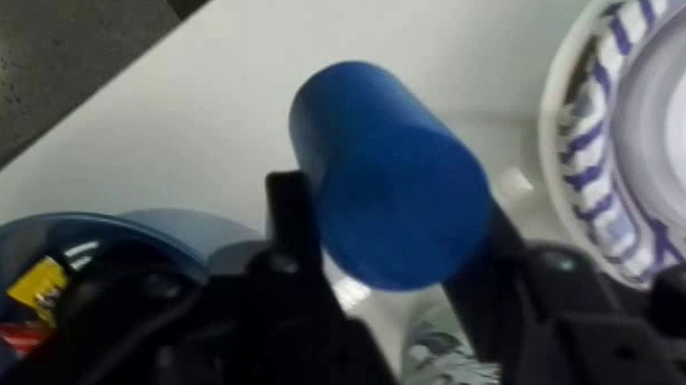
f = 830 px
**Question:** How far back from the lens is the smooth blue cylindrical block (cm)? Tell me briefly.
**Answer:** 14 cm from the camera.

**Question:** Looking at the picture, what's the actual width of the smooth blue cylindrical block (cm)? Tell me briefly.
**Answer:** Close to 3 cm.

